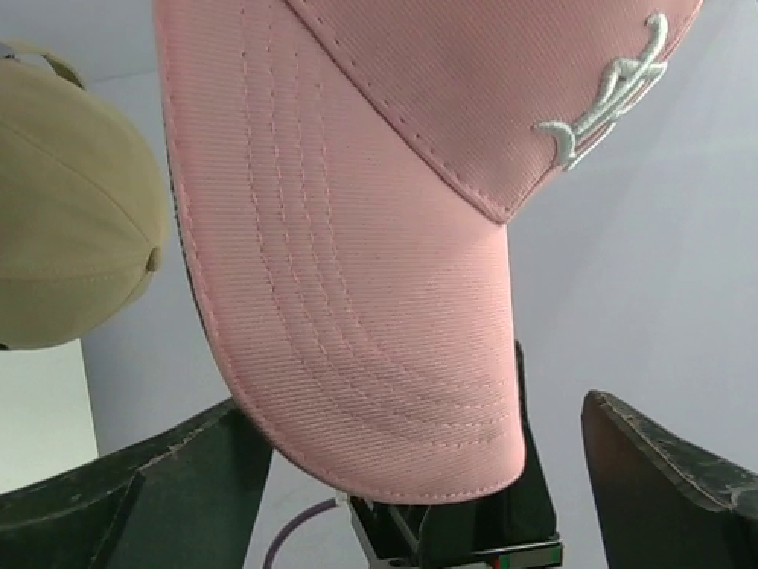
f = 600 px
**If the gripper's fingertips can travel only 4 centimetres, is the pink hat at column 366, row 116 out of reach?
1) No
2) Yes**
2

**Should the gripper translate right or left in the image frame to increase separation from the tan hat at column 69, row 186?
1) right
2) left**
1

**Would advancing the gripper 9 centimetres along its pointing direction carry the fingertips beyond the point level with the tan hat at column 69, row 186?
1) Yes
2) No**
2

